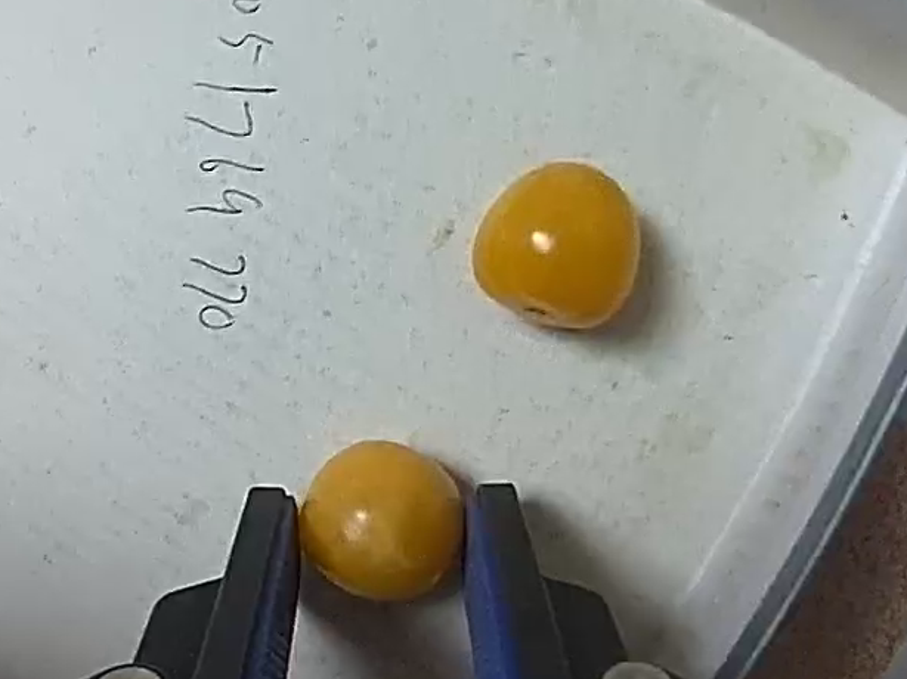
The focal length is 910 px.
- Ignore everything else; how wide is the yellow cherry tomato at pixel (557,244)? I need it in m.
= 0.021
